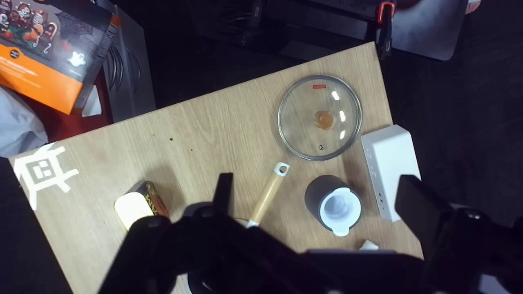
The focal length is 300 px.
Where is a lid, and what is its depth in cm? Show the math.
Pixel: (320, 107)
Edge pixels: (302, 157), (337, 78)
Apparent size = sqrt((337 - 302)^2 + (157 - 78)^2) = 86 px
True size: about 17.3 cm
Depth = focal length * true size / apparent size = 300 * 17.3 / 86 = 60.3 cm
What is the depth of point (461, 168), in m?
1.552
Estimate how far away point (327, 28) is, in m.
0.604
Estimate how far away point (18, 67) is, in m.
0.668
